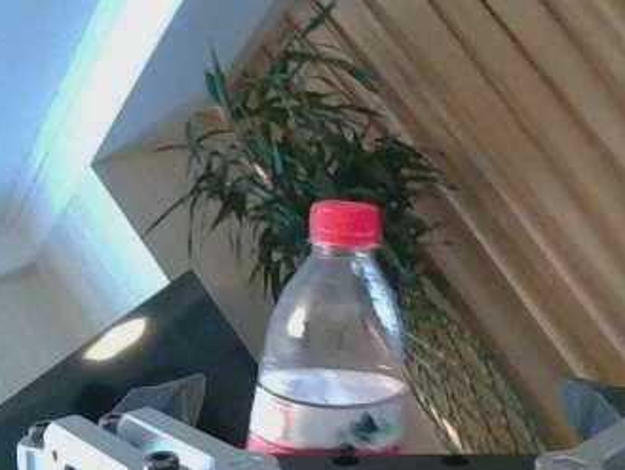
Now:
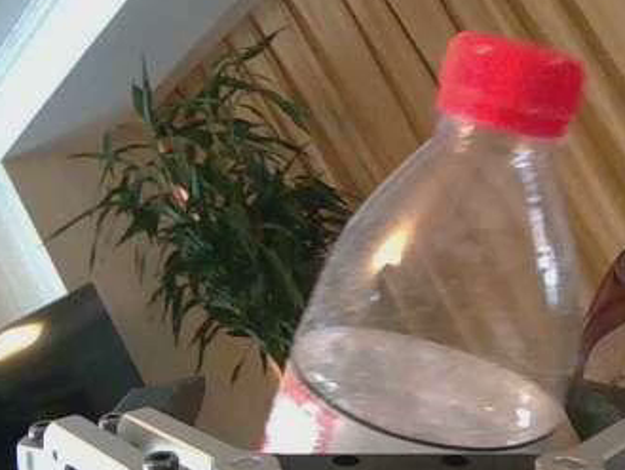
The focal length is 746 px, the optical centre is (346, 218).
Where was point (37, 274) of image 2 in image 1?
[139, 268]
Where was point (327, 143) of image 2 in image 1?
[400, 103]
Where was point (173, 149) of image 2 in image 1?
[251, 130]
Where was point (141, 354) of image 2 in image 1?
[246, 332]
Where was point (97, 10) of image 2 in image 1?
[161, 5]
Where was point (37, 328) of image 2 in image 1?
[147, 318]
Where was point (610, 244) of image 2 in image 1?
out of view
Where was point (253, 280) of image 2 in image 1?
hidden
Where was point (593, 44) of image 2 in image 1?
out of view
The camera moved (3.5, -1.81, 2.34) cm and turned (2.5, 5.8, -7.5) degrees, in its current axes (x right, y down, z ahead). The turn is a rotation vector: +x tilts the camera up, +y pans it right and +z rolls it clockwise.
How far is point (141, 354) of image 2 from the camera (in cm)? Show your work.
Match in image 1: (246, 332)
Lens distortion: small
Corrected for the turn = (246, 332) rotated by (-2.5, -5.8, 7.5) degrees = (150, 349)
Parallax in x = 150 - 141 = 9 px, too small to triangulate
Estimated depth: about 289.0 cm
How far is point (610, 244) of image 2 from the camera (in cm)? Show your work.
Match in image 1: out of view, so can't triangulate
Estimated depth: about 239.2 cm
